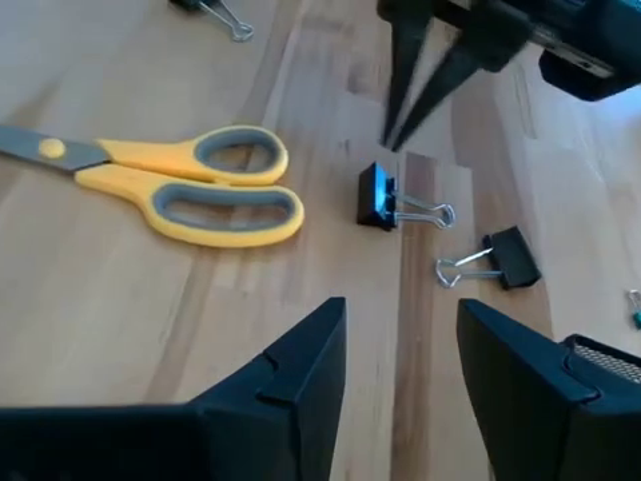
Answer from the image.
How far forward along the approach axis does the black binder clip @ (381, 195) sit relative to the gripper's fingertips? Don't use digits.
thirteen centimetres
